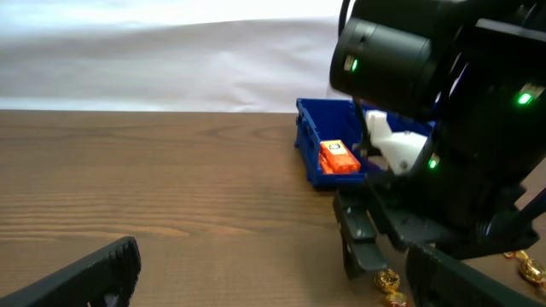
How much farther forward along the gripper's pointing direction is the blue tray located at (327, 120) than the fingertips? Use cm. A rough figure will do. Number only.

41

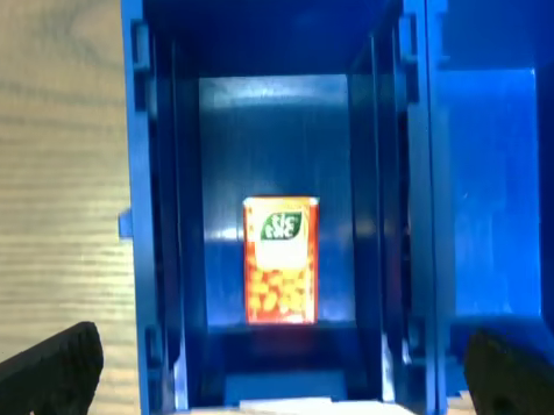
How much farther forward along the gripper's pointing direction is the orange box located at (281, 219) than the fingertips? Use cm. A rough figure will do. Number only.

8

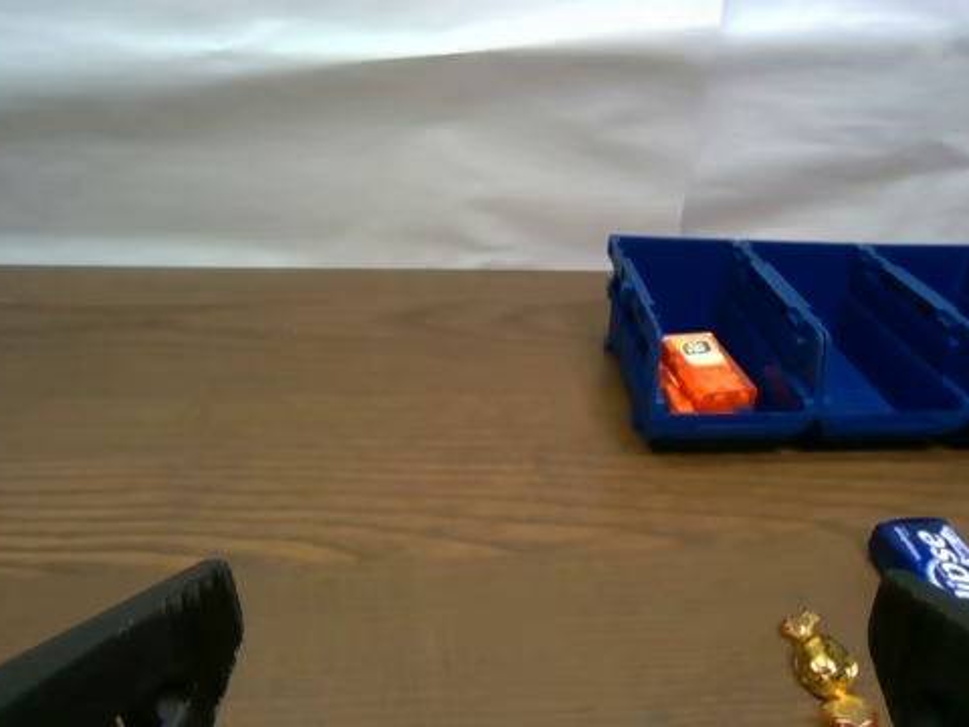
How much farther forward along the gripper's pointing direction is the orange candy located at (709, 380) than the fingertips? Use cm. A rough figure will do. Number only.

28

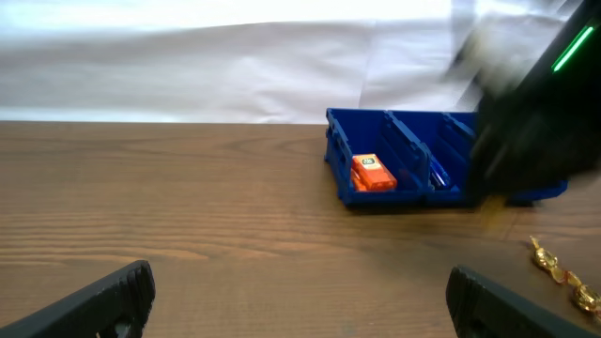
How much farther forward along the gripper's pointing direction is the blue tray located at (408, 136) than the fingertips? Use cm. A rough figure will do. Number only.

32

